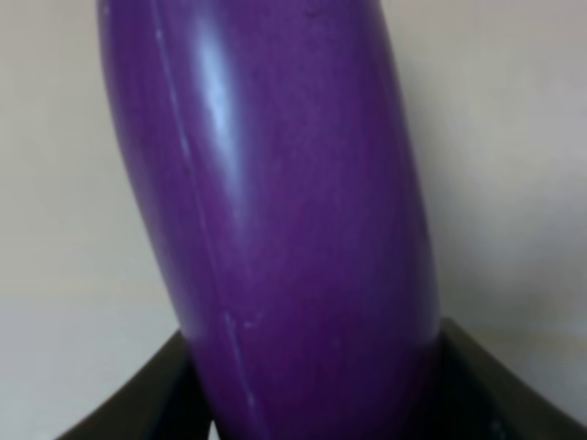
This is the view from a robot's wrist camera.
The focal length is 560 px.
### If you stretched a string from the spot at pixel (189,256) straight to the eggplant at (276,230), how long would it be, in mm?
14 mm

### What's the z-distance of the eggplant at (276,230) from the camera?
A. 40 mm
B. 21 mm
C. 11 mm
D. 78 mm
D.

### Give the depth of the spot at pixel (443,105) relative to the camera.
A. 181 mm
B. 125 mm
A.

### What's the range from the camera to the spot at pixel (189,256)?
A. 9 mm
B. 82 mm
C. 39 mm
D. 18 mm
B.

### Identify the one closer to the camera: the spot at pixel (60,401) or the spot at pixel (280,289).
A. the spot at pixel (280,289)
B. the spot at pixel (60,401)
A.

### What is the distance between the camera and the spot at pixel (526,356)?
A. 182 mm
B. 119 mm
A.

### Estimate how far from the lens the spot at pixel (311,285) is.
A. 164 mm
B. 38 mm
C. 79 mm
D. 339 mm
C.

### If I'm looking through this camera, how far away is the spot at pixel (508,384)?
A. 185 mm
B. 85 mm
B.

